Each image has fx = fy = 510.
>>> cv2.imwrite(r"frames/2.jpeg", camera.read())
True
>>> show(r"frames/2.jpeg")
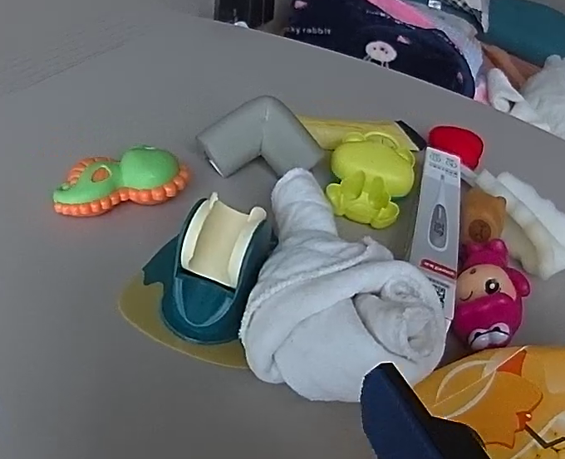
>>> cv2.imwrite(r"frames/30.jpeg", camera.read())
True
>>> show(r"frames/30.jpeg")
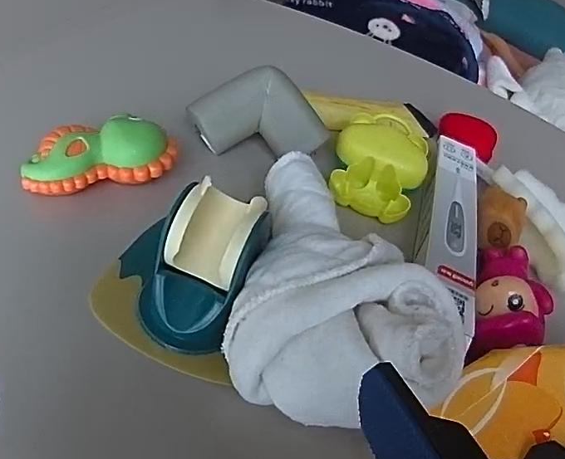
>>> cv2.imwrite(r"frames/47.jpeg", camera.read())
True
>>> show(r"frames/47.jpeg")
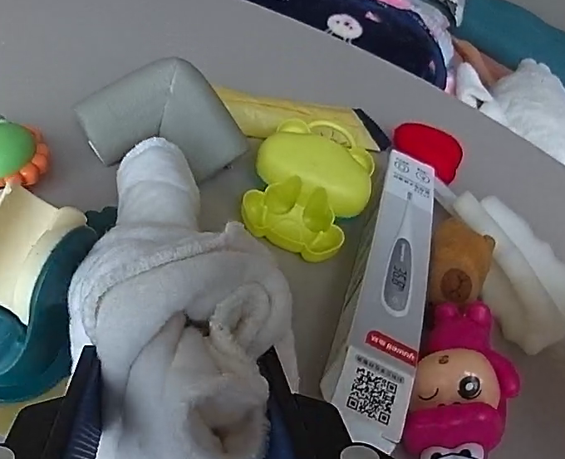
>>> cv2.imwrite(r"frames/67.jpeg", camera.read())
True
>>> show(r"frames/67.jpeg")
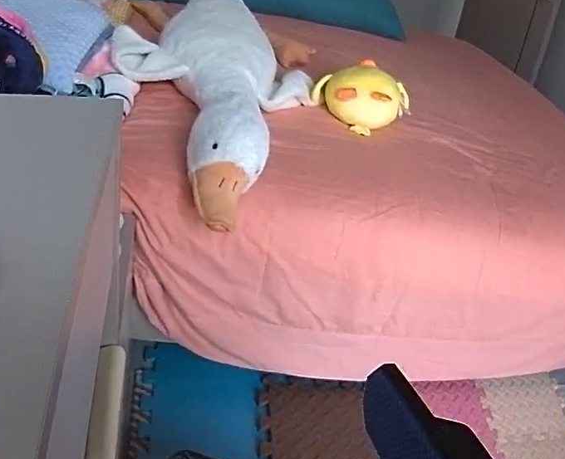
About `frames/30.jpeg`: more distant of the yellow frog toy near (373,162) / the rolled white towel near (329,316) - The yellow frog toy.
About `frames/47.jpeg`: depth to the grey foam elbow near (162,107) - 22.0 centimeters.
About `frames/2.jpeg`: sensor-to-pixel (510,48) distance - 177.4 centimeters.
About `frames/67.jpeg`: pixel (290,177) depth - 90.9 centimeters.
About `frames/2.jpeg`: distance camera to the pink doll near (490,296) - 23.2 centimeters.
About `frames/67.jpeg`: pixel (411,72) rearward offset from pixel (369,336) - 58.4 centimeters.
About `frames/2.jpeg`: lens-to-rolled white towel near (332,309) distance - 19.1 centimeters.
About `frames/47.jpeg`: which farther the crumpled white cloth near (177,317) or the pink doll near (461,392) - The pink doll.
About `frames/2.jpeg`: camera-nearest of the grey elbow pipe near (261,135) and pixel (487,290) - Pixel (487,290).
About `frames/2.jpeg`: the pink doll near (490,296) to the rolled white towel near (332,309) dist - 9.2 centimeters.
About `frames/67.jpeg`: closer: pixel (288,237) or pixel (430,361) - Pixel (288,237).
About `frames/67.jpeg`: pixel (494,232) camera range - 98.4 centimeters.
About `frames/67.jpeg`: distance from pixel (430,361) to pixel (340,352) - 23.4 centimeters.
